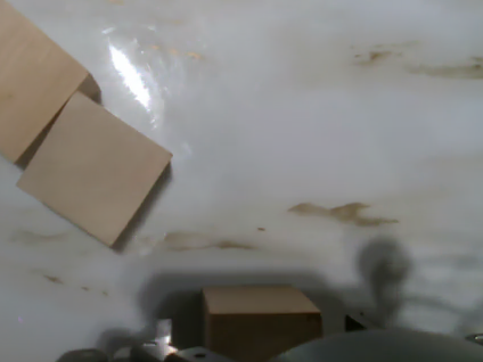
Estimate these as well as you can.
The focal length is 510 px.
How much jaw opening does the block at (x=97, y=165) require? About 4.8cm, judging by the image.
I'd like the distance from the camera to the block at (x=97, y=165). 21.5cm.
